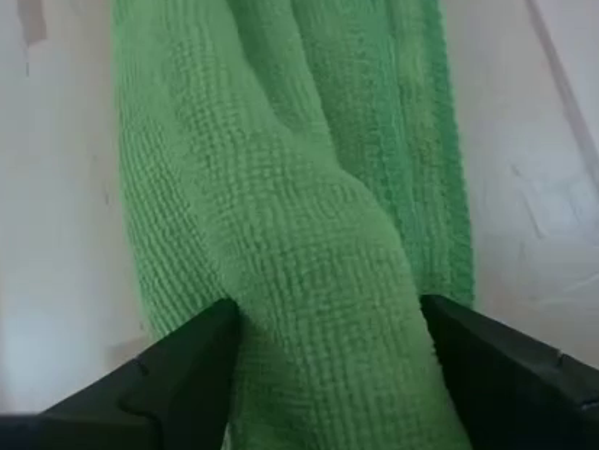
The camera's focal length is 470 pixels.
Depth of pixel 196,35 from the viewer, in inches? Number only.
4.3
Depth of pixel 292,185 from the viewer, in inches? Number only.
3.9
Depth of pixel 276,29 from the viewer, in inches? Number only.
4.5
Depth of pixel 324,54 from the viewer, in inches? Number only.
4.5
